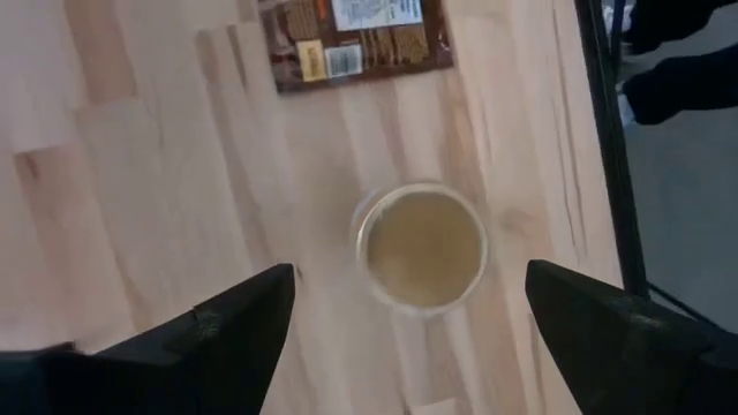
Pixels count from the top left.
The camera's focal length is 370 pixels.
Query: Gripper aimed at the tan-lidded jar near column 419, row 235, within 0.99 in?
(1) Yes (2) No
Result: (1)
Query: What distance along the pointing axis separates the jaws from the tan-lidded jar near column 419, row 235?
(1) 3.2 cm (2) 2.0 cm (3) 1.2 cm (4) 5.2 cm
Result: (4)
